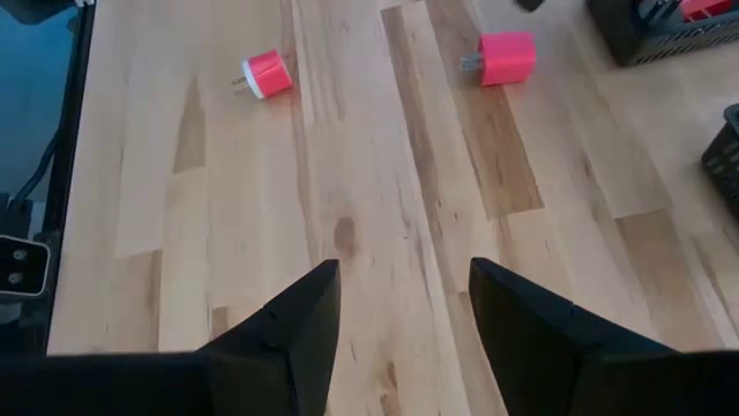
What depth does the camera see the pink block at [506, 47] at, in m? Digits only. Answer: 0.295
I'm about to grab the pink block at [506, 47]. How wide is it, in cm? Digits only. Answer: 4.0
